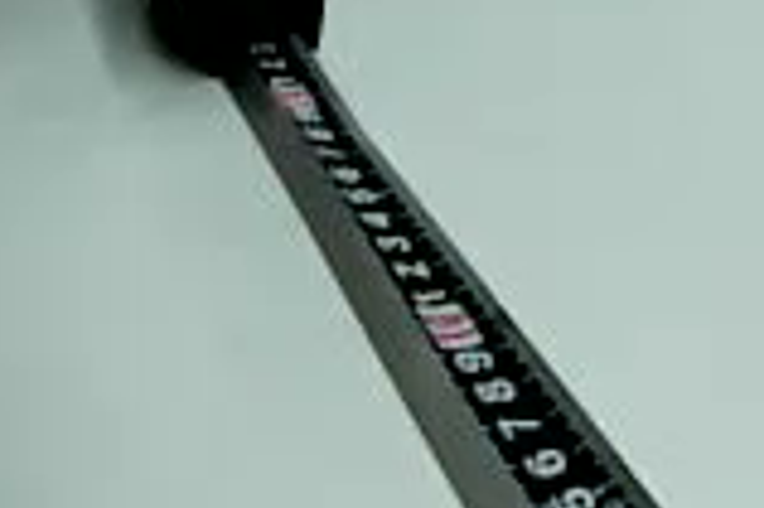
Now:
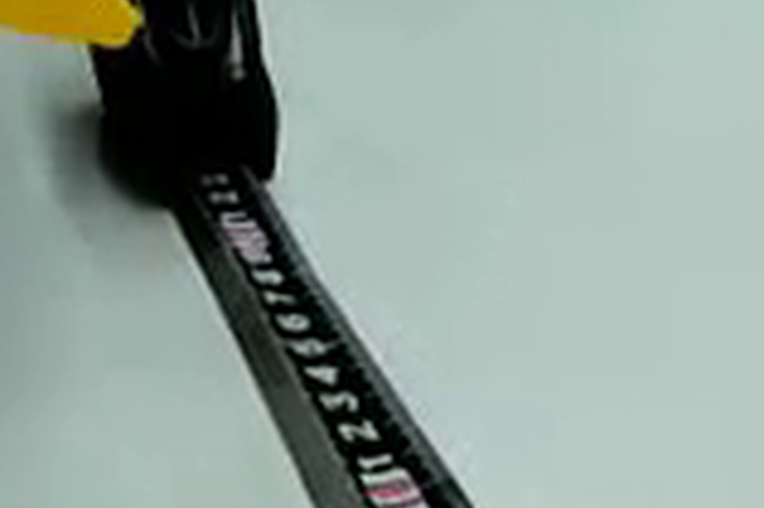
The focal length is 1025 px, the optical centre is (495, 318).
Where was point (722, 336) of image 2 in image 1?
[758, 206]
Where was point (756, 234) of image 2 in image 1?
out of view
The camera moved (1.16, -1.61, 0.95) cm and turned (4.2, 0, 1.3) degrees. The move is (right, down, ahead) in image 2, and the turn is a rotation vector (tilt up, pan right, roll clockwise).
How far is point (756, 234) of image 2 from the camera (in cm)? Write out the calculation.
Same point in image 1: out of view, so can't triangulate
Estimated depth ≈ 28.4 cm
